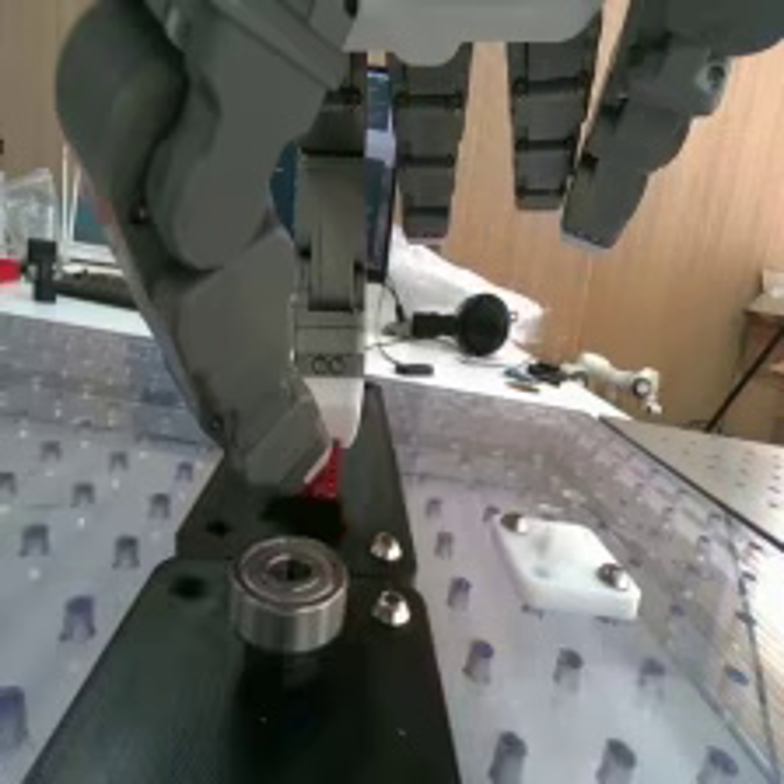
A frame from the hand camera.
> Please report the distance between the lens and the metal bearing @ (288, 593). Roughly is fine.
Approx. 4 inches.
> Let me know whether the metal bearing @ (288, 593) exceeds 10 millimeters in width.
Yes.
